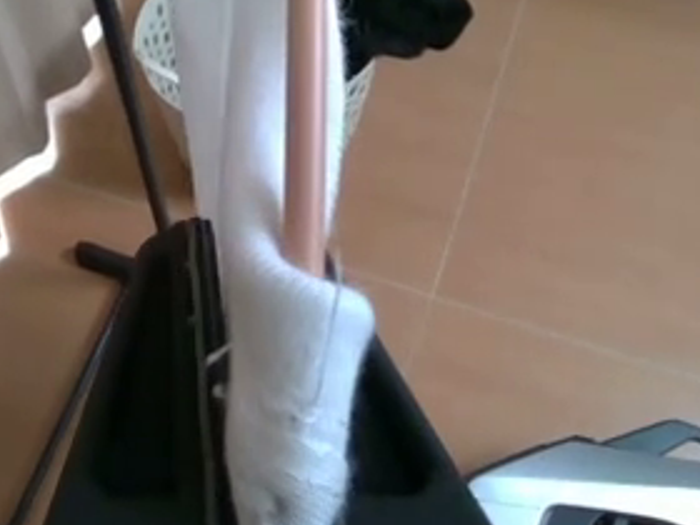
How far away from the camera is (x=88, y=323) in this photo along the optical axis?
54.45 inches

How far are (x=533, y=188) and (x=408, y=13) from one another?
0.457 metres

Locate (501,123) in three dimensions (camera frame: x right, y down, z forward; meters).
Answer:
(0.269, -0.260, 1.639)

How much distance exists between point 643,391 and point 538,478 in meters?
0.423

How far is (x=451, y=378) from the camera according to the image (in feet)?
4.604

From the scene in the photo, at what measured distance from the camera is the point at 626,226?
155.3 cm

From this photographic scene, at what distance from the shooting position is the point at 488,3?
177.2 centimetres

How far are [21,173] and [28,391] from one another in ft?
1.432

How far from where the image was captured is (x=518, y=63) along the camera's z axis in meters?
1.704

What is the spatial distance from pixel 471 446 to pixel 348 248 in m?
0.396

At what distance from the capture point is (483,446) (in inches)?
53.50

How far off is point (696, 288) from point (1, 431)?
118.7 cm

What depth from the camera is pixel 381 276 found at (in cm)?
147.6

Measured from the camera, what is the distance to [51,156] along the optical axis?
1.530 meters

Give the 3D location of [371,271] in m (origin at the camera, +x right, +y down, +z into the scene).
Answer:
(0.029, 0.015, 1.478)

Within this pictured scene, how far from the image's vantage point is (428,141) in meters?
1.613

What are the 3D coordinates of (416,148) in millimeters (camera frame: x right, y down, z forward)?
(113, -213, 1603)

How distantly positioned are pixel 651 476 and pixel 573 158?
0.687 m
